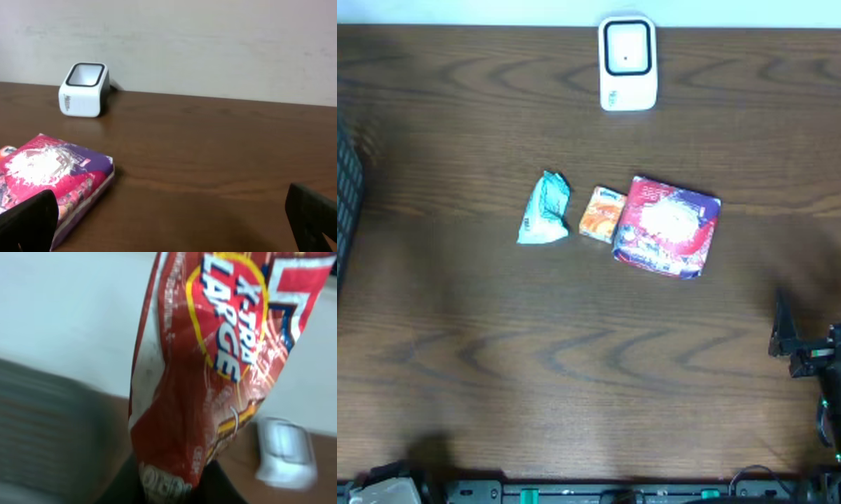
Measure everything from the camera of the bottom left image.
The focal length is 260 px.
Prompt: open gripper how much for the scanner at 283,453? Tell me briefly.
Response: About 10.8 centimetres across.

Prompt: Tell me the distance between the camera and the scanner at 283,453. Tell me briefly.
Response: About 52.2 centimetres.

